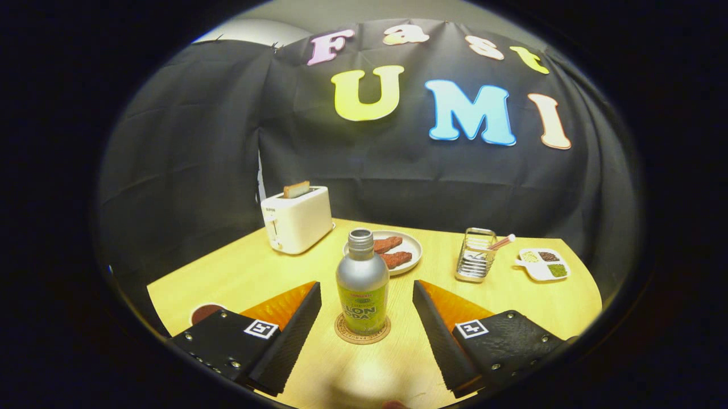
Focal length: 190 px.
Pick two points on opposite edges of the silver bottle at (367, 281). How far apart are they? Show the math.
Actual span ≈ 5.5 cm
Endpoints: (336, 281), (388, 281)
Apparent span = 388 - 336 = 52 px
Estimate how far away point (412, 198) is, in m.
0.682
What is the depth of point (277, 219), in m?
0.459
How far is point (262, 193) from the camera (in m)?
1.019
